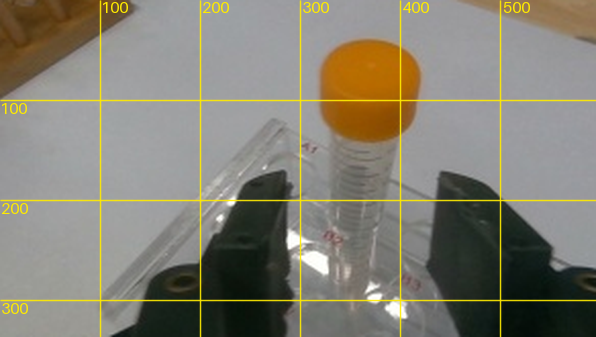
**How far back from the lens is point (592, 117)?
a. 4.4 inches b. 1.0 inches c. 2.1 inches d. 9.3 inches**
d

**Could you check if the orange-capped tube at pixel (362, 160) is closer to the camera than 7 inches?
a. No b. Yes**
b

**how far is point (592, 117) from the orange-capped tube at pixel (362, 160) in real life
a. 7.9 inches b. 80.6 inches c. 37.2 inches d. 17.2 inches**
a

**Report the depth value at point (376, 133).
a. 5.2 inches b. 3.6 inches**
b

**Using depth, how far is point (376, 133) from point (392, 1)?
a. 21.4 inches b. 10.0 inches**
b

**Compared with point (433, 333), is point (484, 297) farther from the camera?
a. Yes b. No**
b

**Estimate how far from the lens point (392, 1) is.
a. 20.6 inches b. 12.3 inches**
b

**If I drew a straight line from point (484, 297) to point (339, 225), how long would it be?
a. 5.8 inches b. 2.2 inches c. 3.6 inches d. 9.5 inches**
b

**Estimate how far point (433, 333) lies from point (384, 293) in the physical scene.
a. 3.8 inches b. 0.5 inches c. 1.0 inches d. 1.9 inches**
c

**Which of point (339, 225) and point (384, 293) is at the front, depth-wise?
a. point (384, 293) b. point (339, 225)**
b

